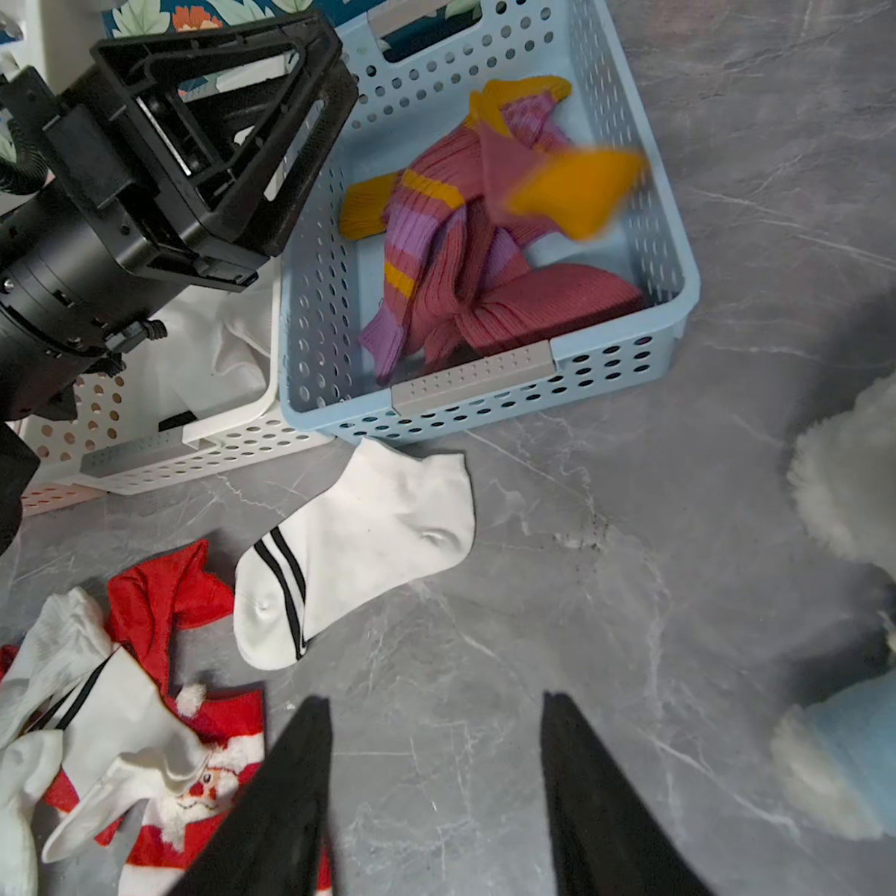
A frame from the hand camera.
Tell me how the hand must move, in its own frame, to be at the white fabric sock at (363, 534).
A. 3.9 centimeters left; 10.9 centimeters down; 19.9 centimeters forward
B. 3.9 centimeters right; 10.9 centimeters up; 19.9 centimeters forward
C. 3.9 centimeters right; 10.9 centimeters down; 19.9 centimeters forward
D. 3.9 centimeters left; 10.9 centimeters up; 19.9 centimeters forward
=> A.
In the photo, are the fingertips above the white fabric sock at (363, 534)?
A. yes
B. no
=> B.
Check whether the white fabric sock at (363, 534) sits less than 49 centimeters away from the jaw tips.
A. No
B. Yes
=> B.
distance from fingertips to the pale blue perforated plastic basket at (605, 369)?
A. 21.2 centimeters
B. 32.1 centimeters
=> A.
